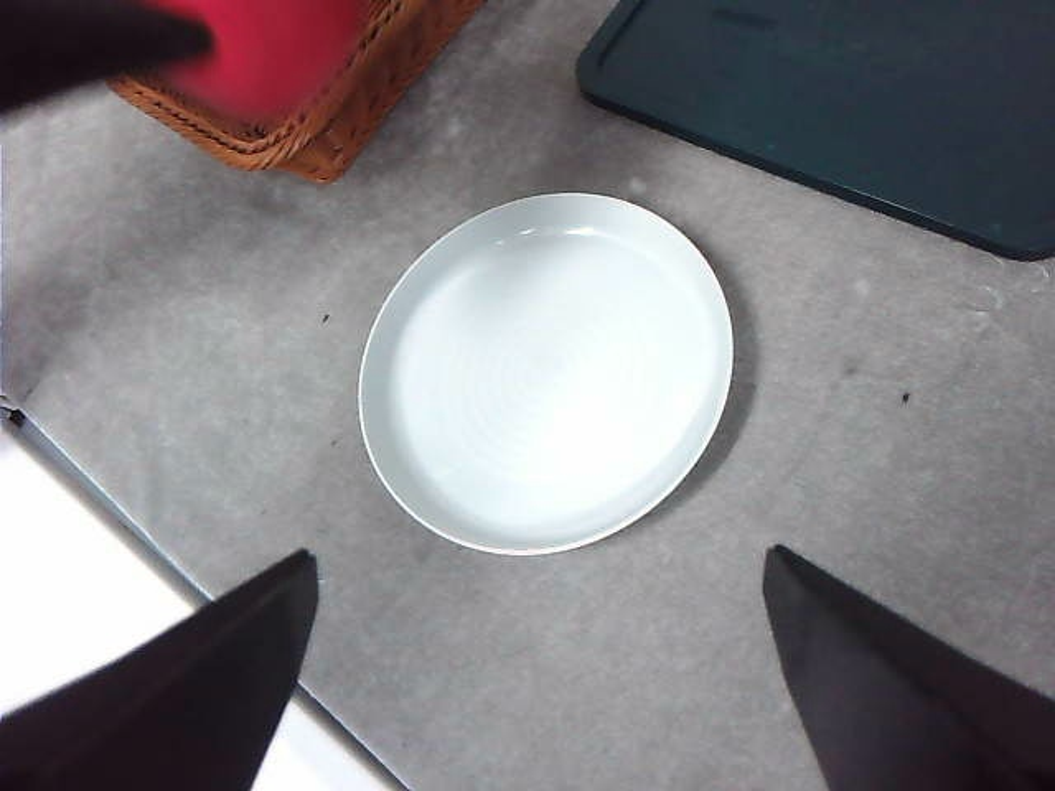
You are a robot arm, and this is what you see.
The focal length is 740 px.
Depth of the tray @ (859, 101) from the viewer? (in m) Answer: 0.369
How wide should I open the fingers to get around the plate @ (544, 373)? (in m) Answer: 0.186
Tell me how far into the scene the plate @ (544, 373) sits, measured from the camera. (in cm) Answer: 36.8
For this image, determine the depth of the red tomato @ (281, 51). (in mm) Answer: 239
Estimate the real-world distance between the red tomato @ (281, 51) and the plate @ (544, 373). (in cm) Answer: 18.3
